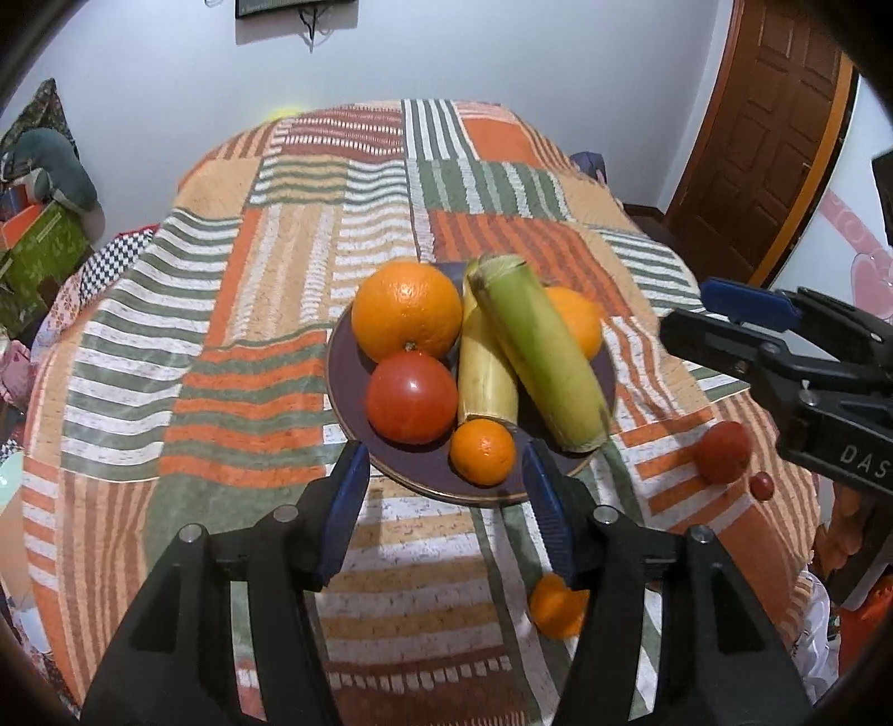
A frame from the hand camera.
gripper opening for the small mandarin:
1.4 inches
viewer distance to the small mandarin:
6.4 inches
